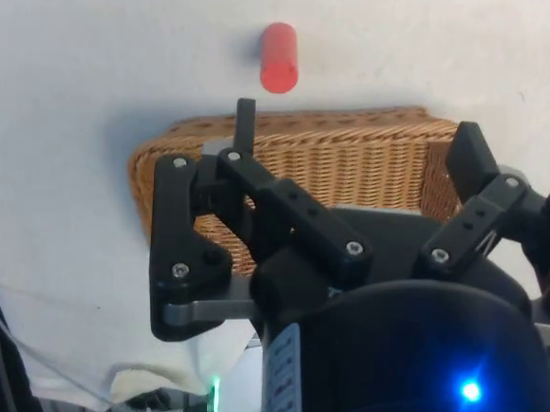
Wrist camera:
point (496,130) compared to point (319,131), nearer - Point (319,131).
basket in view - Yes.
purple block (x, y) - Not in the image.
camera-to-point (65,356) distance - 31 inches.
